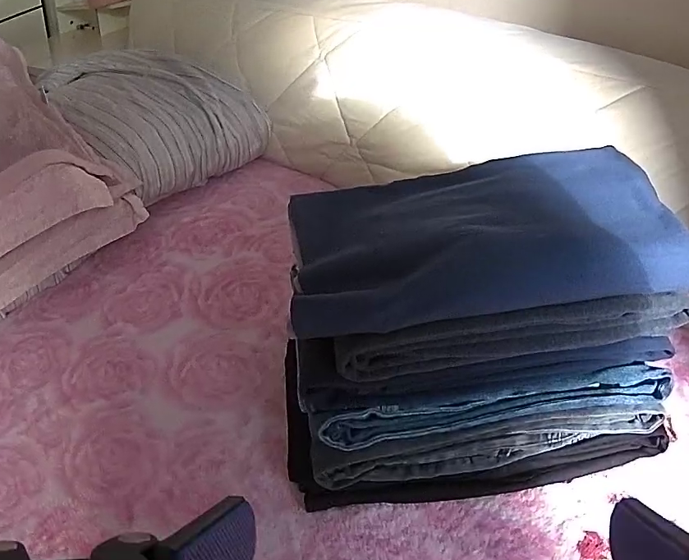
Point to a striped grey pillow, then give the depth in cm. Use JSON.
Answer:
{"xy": [167, 120], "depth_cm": 94.0}

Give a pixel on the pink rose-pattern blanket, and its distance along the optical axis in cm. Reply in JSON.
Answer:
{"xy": [61, 424], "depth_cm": 63.6}

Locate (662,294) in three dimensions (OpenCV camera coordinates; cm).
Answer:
(26.0, 0.7, 45.8)

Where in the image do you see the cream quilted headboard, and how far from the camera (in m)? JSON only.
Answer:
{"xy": [447, 71], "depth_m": 0.808}

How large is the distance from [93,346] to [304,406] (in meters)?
0.37

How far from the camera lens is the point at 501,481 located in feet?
1.70

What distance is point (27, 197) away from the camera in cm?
70.0

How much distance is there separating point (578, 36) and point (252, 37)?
1.806ft

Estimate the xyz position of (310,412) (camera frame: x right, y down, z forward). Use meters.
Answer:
(-0.030, 0.110, 0.507)

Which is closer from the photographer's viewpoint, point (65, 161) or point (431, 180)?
point (431, 180)

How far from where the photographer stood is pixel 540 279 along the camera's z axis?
1.451ft

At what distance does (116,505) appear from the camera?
545 mm

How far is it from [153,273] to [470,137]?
0.47 metres

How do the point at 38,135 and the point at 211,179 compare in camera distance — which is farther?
the point at 211,179

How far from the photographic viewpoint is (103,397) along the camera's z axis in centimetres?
66.2

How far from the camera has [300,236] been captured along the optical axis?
57.9 centimetres

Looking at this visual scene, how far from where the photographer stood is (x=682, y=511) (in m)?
0.47

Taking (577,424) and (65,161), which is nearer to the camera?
(577,424)

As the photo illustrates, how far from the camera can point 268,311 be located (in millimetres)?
752

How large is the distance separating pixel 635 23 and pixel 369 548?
760mm
